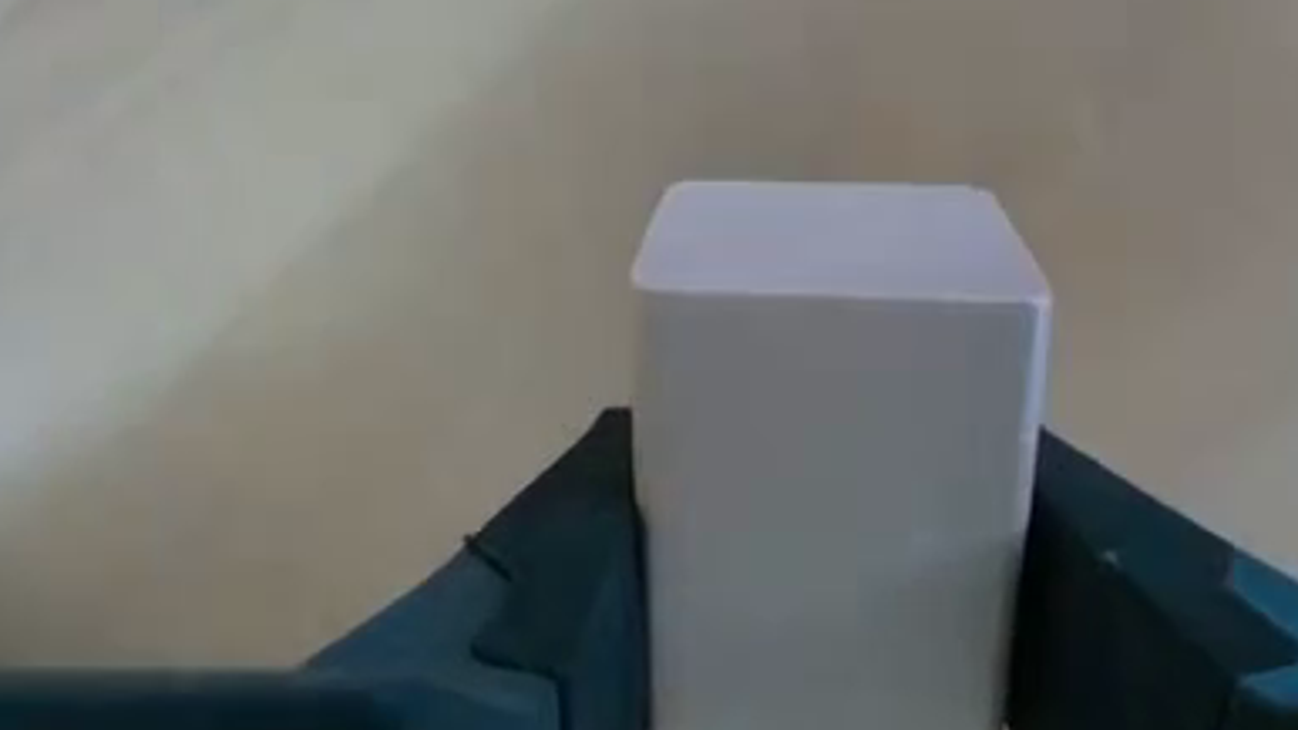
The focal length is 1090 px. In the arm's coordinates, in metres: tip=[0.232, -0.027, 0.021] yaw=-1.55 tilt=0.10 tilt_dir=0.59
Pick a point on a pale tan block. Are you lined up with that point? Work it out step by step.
Pale tan block: at (838, 479)
Spot straight below the gripper: (806, 478)
Gap right in the picture ≈ 0.001 m
Gap up in the picture ≈ 0.013 m
Picture right, in the arm's axes = (cos(yaw), sin(yaw)) = (cos(-1.55), sin(-1.55)) = (0.021, -1.000)
Picture up, in the arm's axes = (-sin(yaw), cos(yaw)) = (1.000, 0.021)
Move = gap right × picture right + gap up × picture up = 0.001 × (0.021, -1.000) + 0.013 × (1.000, 0.021) = (0.013, -0.001) m
New position = tip + move = (0.232, -0.027) + (0.013, -0.001) = (0.245, -0.028) m
Length of the move = √(0.013² + (-0.001)²) = 0.013 m
Lined up (within 0.02 m)? 0.013 < 0.02, so yes
